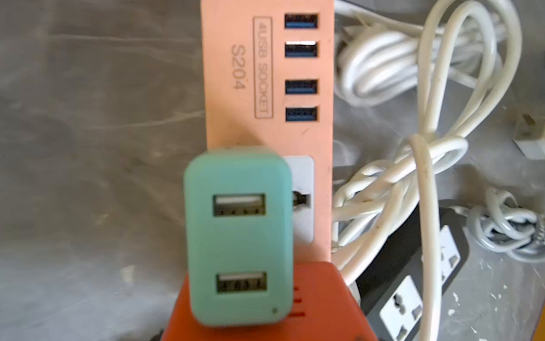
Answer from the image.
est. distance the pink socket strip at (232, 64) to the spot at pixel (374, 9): 6.8 inches
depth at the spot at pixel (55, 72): 5.2 inches
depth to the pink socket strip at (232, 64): 3.7 inches
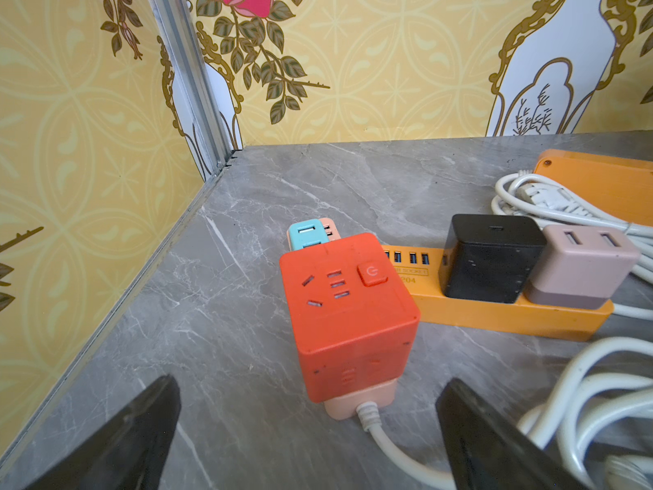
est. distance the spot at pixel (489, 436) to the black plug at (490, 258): 4.9 inches
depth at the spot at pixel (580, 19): 14.6 inches
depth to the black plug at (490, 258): 7.0 inches
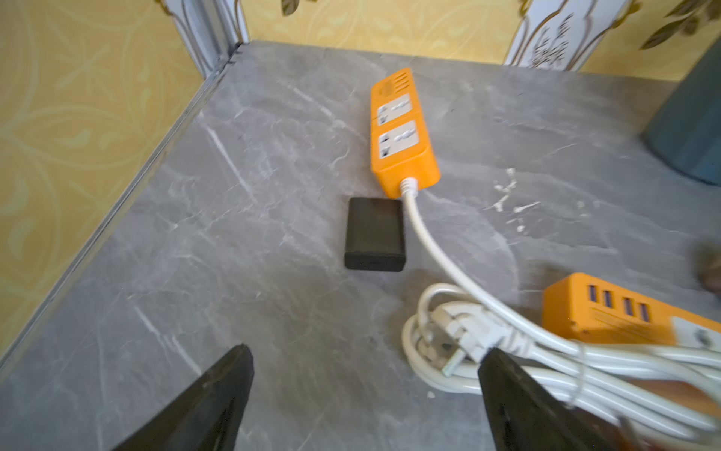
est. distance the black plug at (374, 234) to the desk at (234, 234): 4.9 inches
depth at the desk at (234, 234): 8.7 inches
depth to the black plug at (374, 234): 7.6 inches
